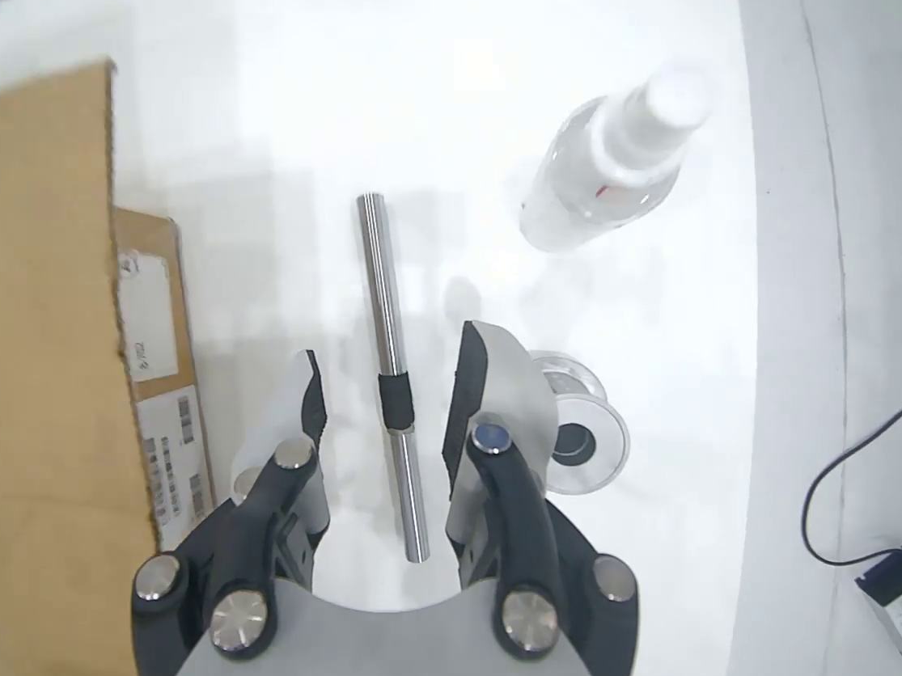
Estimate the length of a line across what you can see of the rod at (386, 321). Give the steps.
Real span ≈ 22.3 cm
Opposite edges: (370, 192), (417, 562)
Apparent span = √((417 − 370)² + (562 − 192)²) = 373 px
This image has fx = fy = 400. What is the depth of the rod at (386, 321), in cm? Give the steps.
Distance from the camera = focal length × real span ÷ apparent span = 400 × 22.3 ÷ 373 = 23.9 cm
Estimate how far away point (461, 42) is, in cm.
21.0
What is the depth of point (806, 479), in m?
0.675
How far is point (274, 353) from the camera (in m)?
0.259
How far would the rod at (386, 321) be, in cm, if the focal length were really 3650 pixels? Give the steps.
Distance from the camera = focal length × real span ÷ apparent span = 3650 × 22.3 ÷ 373 = 218.2 cm
